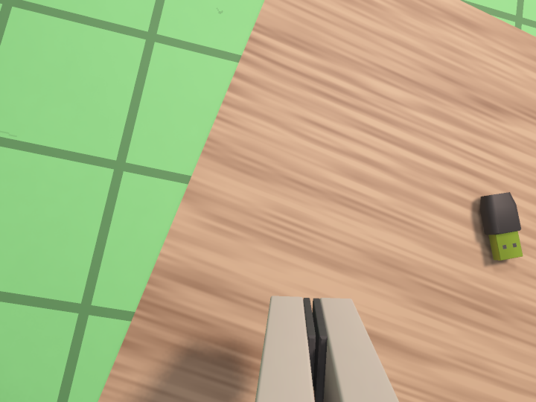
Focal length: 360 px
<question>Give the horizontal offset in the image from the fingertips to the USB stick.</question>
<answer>Around 0.090 metres right.</answer>
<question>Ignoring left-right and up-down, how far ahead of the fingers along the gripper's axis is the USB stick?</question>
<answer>About 0.062 metres, forward only.</answer>
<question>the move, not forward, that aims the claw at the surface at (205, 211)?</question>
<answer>Needs 0.041 metres left and 0.023 metres up to point at the surface at (205, 211).</answer>
